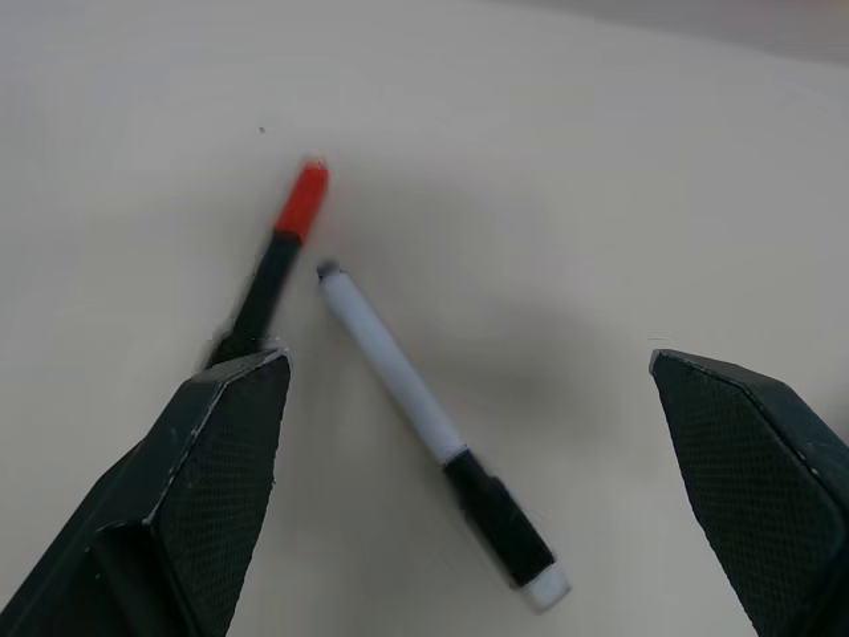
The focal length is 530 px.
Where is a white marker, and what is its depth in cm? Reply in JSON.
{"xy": [487, 503], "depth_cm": 12.7}
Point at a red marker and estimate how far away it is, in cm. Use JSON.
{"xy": [243, 341], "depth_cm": 14.2}
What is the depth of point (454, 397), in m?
0.146
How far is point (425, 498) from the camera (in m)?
0.133
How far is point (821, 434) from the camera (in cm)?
6.5
